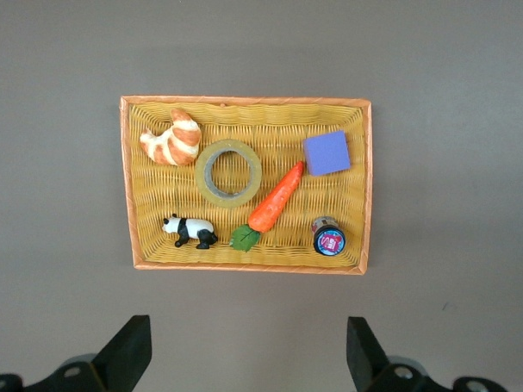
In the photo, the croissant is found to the left of the gripper.
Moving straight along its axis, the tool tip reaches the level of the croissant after 39.6 cm.
